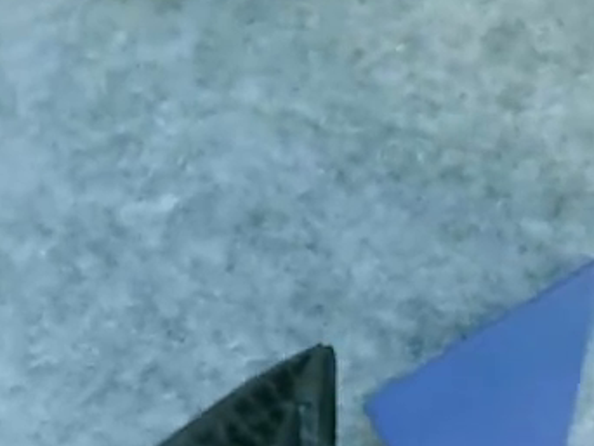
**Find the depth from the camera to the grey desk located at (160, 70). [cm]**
15.7 centimeters

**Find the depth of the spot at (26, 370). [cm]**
15.8 centimeters

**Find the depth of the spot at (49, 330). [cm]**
15.8 centimeters

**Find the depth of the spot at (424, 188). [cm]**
14.3 centimeters

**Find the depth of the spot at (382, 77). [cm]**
14.7 centimeters

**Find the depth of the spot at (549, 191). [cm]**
13.7 centimeters

